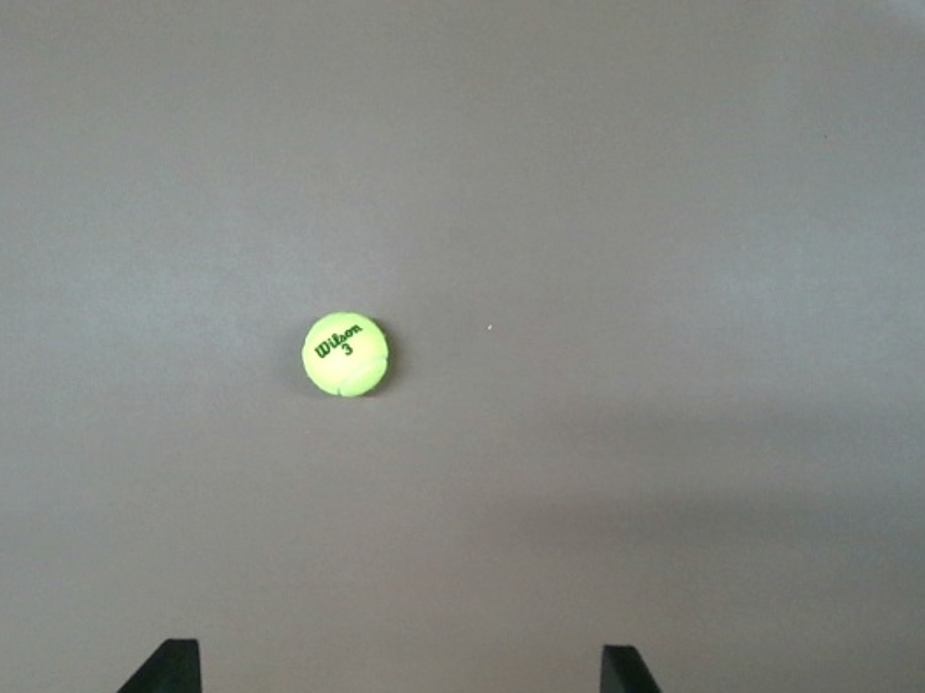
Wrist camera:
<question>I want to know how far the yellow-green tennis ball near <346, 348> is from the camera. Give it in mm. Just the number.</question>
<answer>529</answer>
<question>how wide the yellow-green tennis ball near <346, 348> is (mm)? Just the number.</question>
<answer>66</answer>
